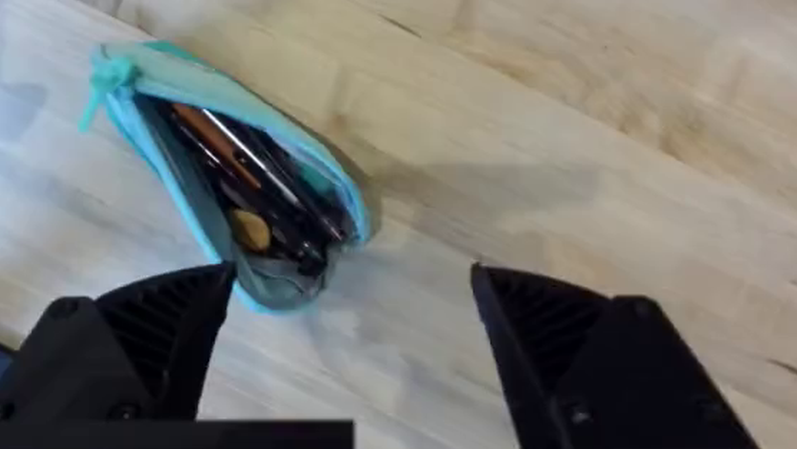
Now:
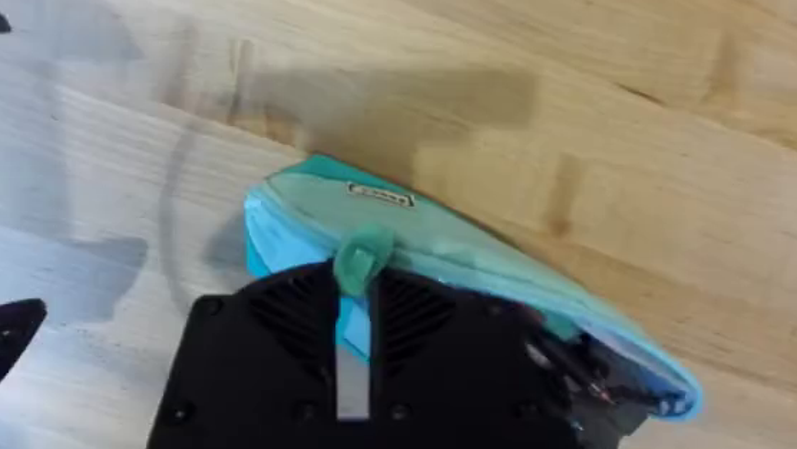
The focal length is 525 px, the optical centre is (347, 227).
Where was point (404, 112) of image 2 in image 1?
[230, 20]
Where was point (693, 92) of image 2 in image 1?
[439, 28]
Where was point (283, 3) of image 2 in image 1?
out of view
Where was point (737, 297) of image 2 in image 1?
[472, 191]
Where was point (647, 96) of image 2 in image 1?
[405, 28]
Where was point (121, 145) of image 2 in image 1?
[41, 22]
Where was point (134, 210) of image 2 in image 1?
[43, 67]
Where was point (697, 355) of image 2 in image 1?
[439, 233]
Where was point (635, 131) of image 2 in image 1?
[395, 52]
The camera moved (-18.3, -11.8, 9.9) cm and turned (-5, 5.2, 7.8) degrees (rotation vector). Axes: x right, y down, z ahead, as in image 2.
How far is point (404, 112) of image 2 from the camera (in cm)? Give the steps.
Same point in image 1: (230, 20)
Lens distortion: small
With the camera's turn undone = (230, 20) rotated by (5, -5.2, -7.8) degrees = (141, -19)
Disparity in x = 141 − 404 = -263 px
Pixels from centre = 141 − 347 = -206 px
Depth = (focal length × move right − pixels from centre × move ahead) ÷ disparity = (525 × (-18.3) − (-206) × 9.9) ÷ (-263) = (-9607.5 − (-2039.4)) ÷ (-263) = -7568.1 ÷ (-263) = 28.8 cm
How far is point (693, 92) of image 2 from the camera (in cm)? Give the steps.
Same point in image 1: (439, 28)
Lens distortion: small
With the camera's turn undone = (439, 28) rotated by (5, -5.2, -7.8) degrees = (362, -32)
Disparity in x = 362 − 693 = -331 px
Pixels from centre = 362 − 347 = 15 px
Depth = (focal length × move right − pixels from centre × move ahead) ÷ disparity = (525 × (-18.3) − 15 × 9.9) ÷ (-331) = (-9607.5 − 148.5) ÷ (-331) = -9756 ÷ (-331) = 29.5 cm
